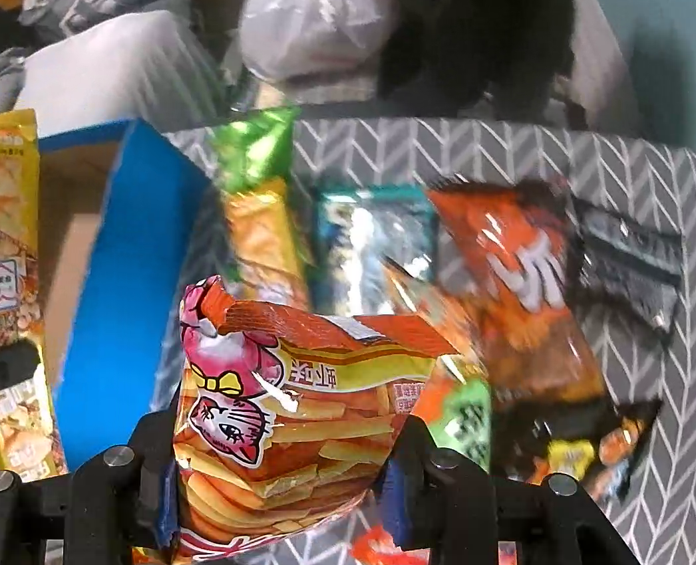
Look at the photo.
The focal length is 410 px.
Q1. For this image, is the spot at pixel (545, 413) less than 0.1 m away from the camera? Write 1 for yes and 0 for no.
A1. 0

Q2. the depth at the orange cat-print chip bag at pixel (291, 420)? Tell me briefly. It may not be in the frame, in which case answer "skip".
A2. Maybe 0.076 m.

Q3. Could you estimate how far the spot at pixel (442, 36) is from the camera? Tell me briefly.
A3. Roughly 0.358 m.

